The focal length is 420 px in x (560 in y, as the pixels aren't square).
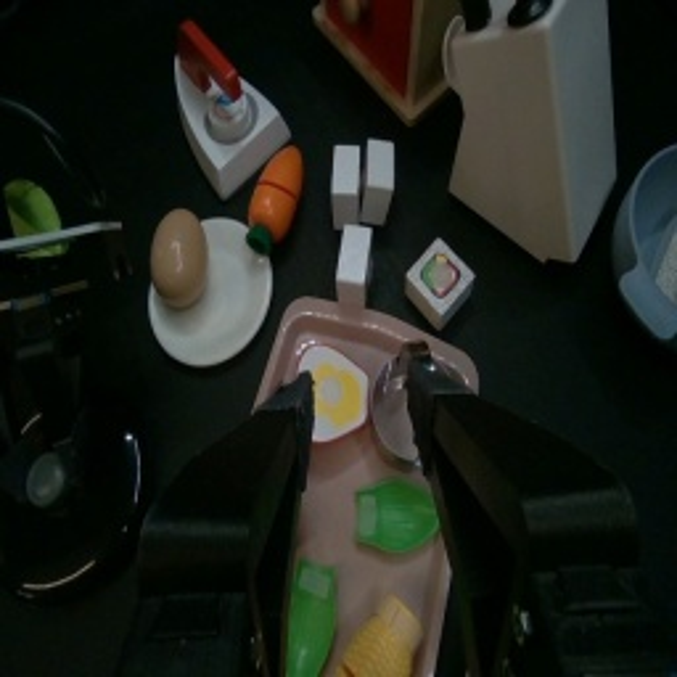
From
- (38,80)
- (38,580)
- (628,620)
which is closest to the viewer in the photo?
(628,620)

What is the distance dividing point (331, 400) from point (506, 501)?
20.3cm

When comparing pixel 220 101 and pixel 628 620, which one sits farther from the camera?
pixel 220 101

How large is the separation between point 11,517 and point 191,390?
127mm

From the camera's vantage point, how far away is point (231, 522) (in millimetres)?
72

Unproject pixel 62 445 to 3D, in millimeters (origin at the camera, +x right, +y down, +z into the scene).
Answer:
(-179, 53, 264)

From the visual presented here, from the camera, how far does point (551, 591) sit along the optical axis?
0.069 metres

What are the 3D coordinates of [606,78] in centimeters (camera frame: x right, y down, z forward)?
(18.6, -13.5, 28.7)

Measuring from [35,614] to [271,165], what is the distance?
0.952 feet

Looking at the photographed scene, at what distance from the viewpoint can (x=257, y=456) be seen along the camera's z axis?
0.296 feet

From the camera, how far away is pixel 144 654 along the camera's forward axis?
6.4cm

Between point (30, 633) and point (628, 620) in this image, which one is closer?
point (628, 620)

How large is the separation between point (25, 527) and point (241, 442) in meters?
0.264

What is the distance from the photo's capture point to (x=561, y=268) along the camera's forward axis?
0.325m

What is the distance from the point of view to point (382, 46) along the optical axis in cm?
35.6

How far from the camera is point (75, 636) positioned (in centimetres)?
26.6

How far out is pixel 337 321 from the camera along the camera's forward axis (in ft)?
1.028

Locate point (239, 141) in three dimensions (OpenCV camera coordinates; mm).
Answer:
(-85, -123, 348)

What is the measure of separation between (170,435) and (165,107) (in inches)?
9.77

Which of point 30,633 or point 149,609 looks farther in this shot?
point 30,633

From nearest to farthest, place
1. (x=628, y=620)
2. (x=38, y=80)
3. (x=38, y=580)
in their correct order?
(x=628, y=620) < (x=38, y=580) < (x=38, y=80)

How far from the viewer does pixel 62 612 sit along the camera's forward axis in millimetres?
271

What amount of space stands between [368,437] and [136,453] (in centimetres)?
16.1
